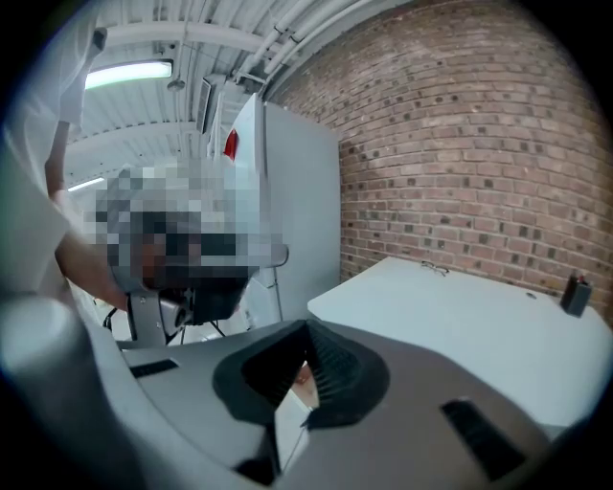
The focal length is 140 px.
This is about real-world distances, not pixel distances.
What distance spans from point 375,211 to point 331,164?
14.89 inches

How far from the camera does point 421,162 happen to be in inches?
20.81

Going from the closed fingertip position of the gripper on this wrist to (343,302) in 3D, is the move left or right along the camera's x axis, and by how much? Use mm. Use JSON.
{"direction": "right", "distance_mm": 117}

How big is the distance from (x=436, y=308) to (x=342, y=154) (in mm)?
959

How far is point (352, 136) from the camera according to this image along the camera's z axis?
75.8 cm

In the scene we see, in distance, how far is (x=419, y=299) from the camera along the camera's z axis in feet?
1.268

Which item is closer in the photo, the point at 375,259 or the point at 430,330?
the point at 430,330

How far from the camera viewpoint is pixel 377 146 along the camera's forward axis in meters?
0.670

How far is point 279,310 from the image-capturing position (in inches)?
27.05

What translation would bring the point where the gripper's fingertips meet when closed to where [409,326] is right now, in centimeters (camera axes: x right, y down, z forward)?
(26.8, 15.6, 18.8)

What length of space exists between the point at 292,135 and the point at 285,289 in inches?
29.03

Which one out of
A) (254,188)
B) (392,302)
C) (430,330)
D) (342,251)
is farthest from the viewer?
(342,251)

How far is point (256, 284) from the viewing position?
2.414ft

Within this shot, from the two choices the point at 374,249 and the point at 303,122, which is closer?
the point at 303,122

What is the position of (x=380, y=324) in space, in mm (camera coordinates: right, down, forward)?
(188, 204, 318)

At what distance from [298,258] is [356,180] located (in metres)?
0.594

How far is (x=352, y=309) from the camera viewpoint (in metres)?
0.383

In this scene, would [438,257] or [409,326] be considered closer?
[409,326]

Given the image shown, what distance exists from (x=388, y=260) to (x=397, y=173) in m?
0.462

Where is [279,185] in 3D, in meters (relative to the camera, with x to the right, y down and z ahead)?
(-0.117, -0.253, 0.579)

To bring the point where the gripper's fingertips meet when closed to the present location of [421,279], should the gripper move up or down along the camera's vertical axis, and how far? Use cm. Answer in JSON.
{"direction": "down", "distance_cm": 8.9}

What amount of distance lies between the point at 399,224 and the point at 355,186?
352 mm

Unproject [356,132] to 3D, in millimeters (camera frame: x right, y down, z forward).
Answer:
(306, -692, 732)

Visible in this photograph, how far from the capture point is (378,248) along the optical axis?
0.805m

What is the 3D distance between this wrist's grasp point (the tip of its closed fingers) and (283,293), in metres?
0.617

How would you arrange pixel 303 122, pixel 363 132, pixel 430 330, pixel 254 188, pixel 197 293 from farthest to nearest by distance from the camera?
pixel 363 132
pixel 303 122
pixel 254 188
pixel 430 330
pixel 197 293

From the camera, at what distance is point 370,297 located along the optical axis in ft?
1.420
